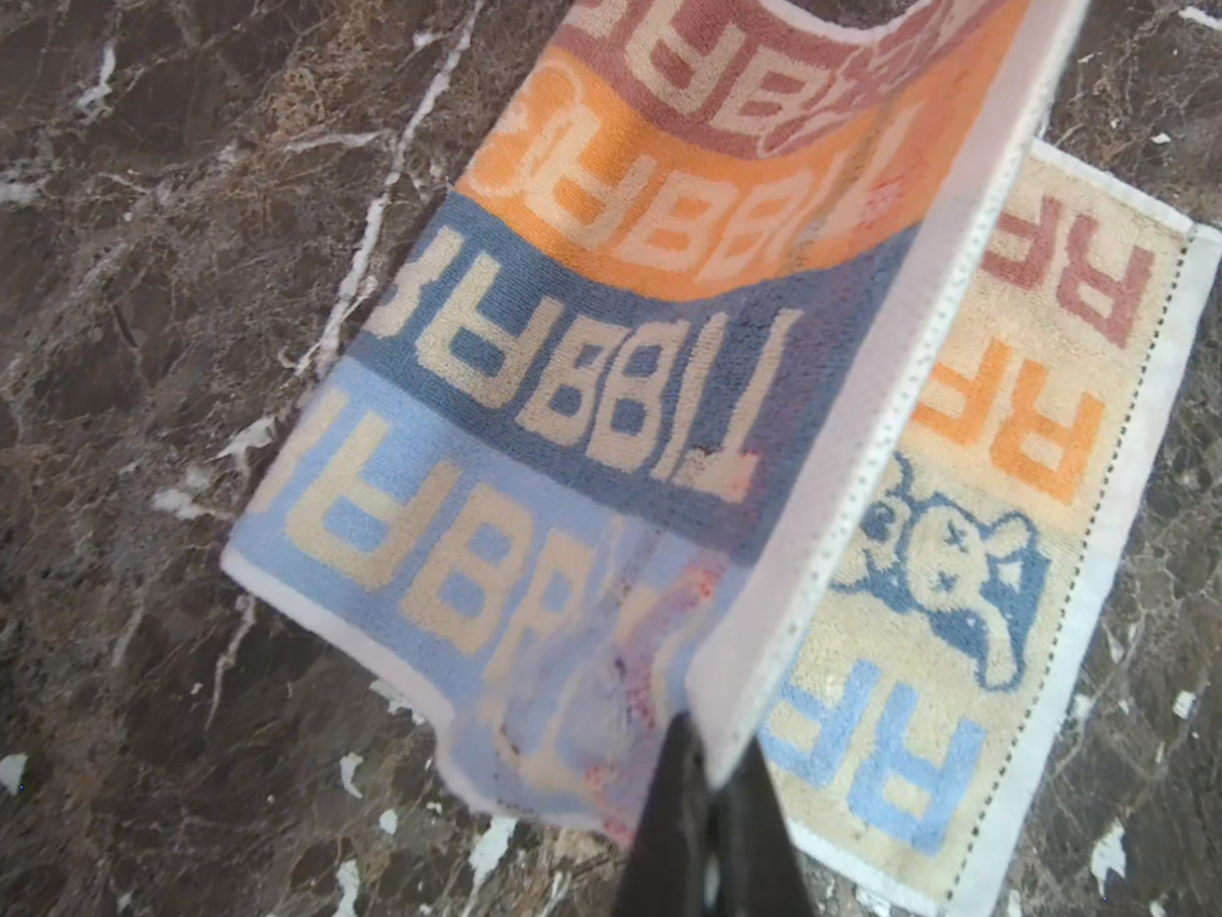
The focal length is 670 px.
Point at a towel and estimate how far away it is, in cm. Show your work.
Position in the image: (919, 711)
Edges: (850, 876), (1161, 203)
Size in pixels = sqrt((1161 - 850)^2 + (876 - 203)^2) = 741 px
True size: about 25.5 cm
Depth = focal length * true size / size in pixels = 670 * 25.5 / 741 = 23.1 cm
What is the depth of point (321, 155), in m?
0.248
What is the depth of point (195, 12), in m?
0.255
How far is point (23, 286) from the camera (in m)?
0.232
